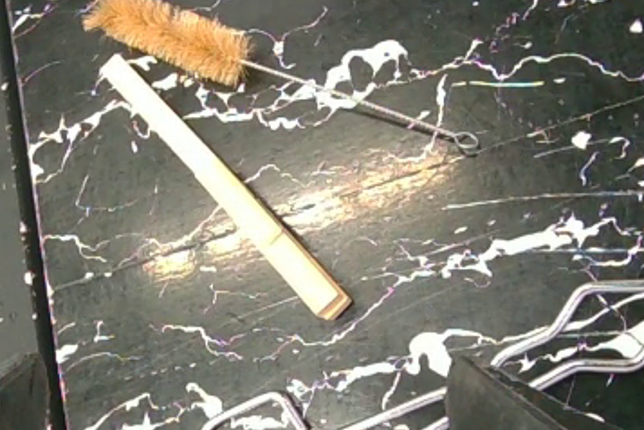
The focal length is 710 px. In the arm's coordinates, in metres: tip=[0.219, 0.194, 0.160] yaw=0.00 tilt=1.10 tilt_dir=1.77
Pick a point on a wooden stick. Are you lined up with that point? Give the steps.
Wooden stick: at (287, 255)
Going straight down, the gripper lands at: (383, 395)
Gap right in the picture ≈ -0.034 m
Gap up in the picture ≈ 0.057 m
Picture right, in the arm's axes = (cos(yaw), sin(yaw)) = (cos(0.00), sin(0.00)) = (1.000, 0.000)
Picture up, in the arm's axes = (-sin(yaw), cos(yaw)) = (0.000, 1.000)
Move = gap right × picture right + gap up × picture up = -0.034 × (1.000, 0.000) + 0.057 × (0.000, 1.000) = (-0.034, 0.057) m
Goal = tip + move = (0.219, 0.194) + (-0.034, 0.057) = (0.185, 0.251) m
Length of the move = √((-0.034)² + 0.057²) = 0.066 m
Lined up (within 0.02 m)? 0.066 ≥ 0.02, so no
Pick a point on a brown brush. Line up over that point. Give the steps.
Brown brush: at (134, 18)
Going straight down, the gripper lands at: (383, 395)
Gap right in the picture ≈ -0.109 m
Gap up in the picture ≈ 0.181 m
Picture right, in the arm's axes = (cos(yaw), sin(yaw)) = (cos(0.00), sin(0.00)) = (1.000, 0.000)
Picture up, in the arm's axes = (-sin(yaw), cos(yaw)) = (0.000, 1.000)
Move = gap right × picture right + gap up × picture up = -0.109 × (1.000, 0.000) + 0.181 × (0.000, 1.000) = (-0.109, 0.181) m
Goal = tip + move = (0.219, 0.194) + (-0.109, 0.181) = (0.110, 0.375) m
Length of the move = √((-0.109)² + 0.181²) = 0.211 m
Lined up before the move (within 0.02 m)? 0.211 ≥ 0.02, so no
